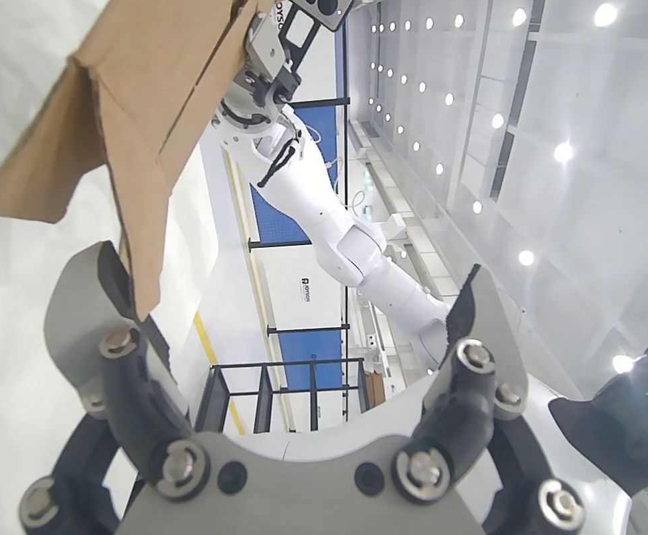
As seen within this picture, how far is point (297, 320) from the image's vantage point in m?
4.270

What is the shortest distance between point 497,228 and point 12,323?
541.8 centimetres

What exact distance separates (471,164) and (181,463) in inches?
227.06

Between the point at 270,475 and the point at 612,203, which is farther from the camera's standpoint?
the point at 612,203

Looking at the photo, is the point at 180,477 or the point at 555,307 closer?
the point at 180,477

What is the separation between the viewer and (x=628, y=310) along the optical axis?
3.234 m

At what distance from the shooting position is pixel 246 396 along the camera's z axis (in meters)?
2.958

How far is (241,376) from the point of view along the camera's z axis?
109.67 inches

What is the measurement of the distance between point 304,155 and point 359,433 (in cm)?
43.0

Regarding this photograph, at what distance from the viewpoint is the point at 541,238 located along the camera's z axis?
4129 mm

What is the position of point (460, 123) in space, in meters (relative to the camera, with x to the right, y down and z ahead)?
(2.179, -2.297, 5.087)

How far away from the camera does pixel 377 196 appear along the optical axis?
21.560 ft

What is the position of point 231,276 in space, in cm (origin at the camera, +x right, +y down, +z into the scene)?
(-87.6, 8.3, 301.9)

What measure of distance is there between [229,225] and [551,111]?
12.903 feet

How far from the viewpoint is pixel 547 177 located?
3.916m

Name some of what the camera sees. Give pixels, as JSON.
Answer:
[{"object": "carton", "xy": [164, 48]}]

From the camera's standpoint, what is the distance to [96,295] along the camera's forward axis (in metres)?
0.081

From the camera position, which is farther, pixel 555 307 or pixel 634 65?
pixel 555 307
